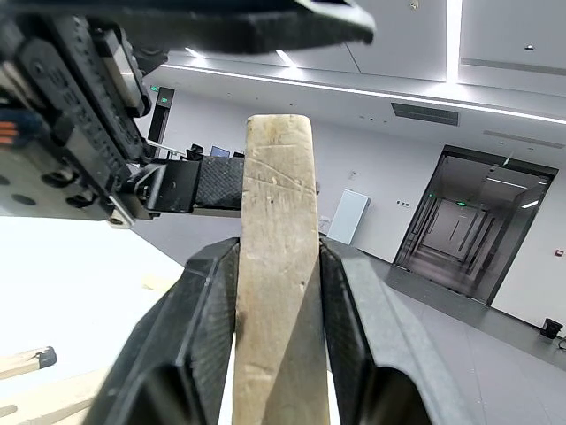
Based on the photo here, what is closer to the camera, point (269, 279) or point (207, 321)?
point (207, 321)

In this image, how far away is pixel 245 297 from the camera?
88 mm

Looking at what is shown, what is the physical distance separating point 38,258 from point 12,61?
1.738ft

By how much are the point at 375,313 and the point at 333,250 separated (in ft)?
0.09

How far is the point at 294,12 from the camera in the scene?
6.6cm

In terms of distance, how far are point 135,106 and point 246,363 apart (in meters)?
0.12

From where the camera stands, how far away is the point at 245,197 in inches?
4.05

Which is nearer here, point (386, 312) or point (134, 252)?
point (386, 312)

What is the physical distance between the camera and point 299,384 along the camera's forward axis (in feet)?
0.27

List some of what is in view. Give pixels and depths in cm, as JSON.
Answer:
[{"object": "slat", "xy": [277, 167], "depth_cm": 10.6}]

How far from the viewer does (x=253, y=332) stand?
84mm

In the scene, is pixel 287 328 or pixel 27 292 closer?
pixel 287 328

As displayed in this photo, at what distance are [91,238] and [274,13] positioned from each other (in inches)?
27.04

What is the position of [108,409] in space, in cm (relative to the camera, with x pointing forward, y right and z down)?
(4.8, -3.1, 3.3)

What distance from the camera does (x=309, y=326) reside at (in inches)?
3.34

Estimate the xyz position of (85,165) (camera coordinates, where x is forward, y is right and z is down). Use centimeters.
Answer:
(9.9, -7.2, -2.3)

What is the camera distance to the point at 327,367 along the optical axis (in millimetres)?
87

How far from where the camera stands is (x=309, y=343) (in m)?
0.08
